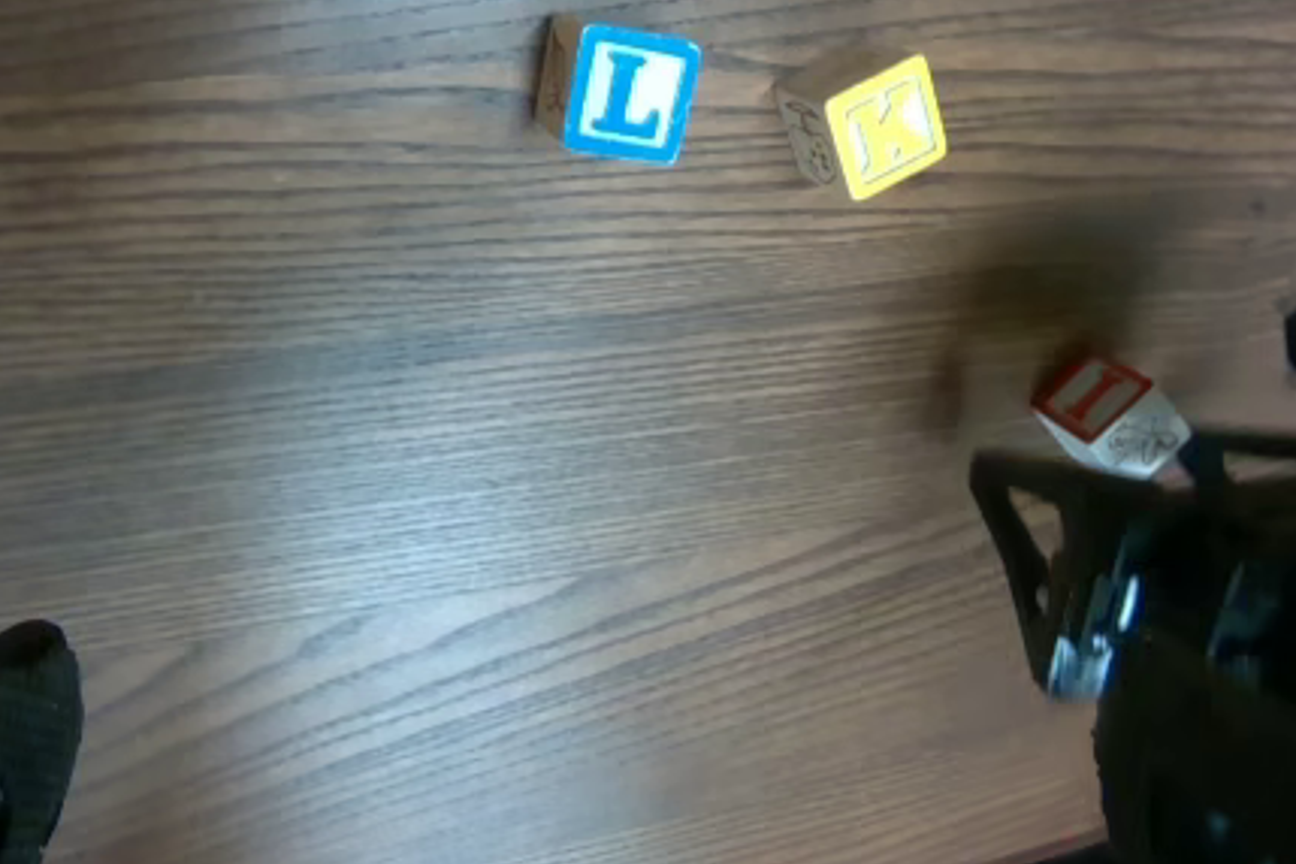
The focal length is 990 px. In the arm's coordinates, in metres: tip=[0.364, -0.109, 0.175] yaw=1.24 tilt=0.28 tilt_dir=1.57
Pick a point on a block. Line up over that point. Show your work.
Block: at (620, 74)
Going straight down, the gripper lands at: (392, 216)
Offset right in the picture: about 0.053 m
Offset up in the picture: about 0.040 m
Picture right, in the arm's axes = (cos(yaw), sin(yaw)) = (cos(1.24), sin(1.24)) = (0.325, 0.946)
Picture up, in the arm's axes = (-sin(yaw), cos(yaw)) = (-0.946, 0.325)
Move = offset right * picture right + offset up * picture up = 0.053 * (0.325, 0.946) + 0.040 * (-0.946, 0.325) = (-0.021, 0.063) m
Goal = tip + move = (0.364, -0.109) + (-0.021, 0.063) = (0.343, -0.046) m
Distance to move = sqrt((-0.021)^2 + 0.063^2) = 0.066 m
Lined up to begin with (within 0.02 m)? 0.066 >= 0.02, so no
